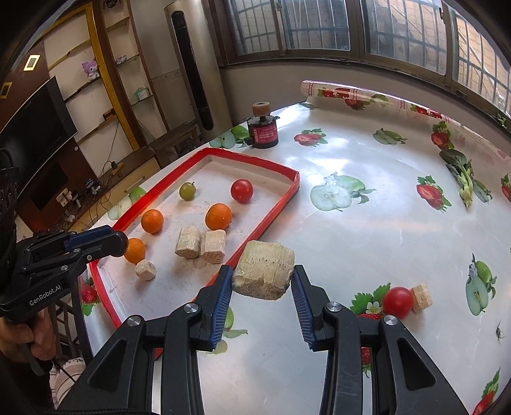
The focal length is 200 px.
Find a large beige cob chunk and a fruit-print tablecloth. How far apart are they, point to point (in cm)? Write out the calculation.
Large beige cob chunk: pixel (264, 275), depth ~ 10.5 cm
Fruit-print tablecloth: pixel (367, 230), depth ~ 21.8 cm
Offset across the image ~ 13.0 cm
Depth offset = 21.8 - 10.5 = 11.3 cm
Straight-line distance = sqrt(offset across the image**2 + depth offset**2) = sqrt(13.0**2 + 11.3**2) = 17.2 cm
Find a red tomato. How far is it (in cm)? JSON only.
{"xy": [397, 302], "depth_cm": 13.5}
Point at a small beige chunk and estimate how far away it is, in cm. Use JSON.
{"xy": [421, 298], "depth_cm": 13.0}
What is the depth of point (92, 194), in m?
1.290
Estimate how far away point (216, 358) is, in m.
0.151
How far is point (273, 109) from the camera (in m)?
1.584
